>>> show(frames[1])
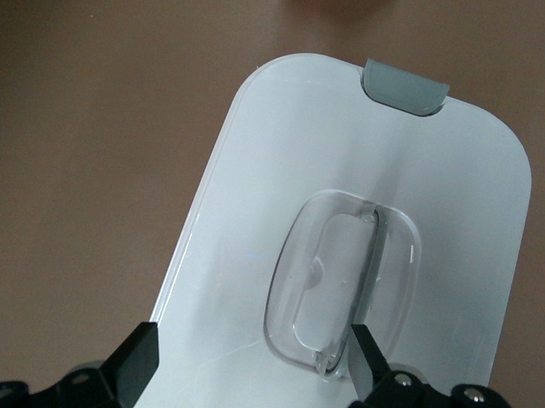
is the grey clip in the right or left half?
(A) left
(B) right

B

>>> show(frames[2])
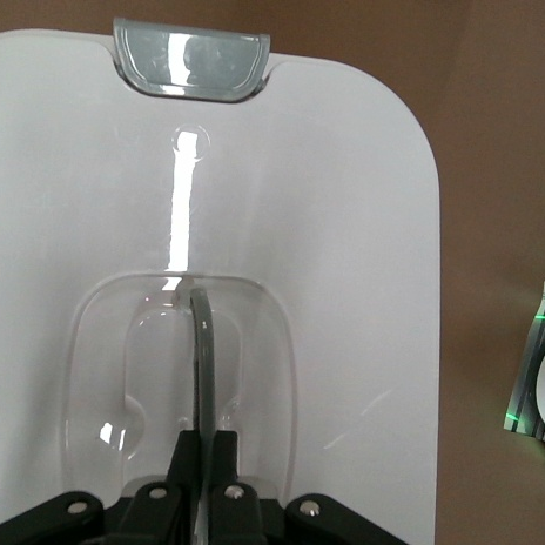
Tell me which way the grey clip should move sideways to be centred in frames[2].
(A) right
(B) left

A

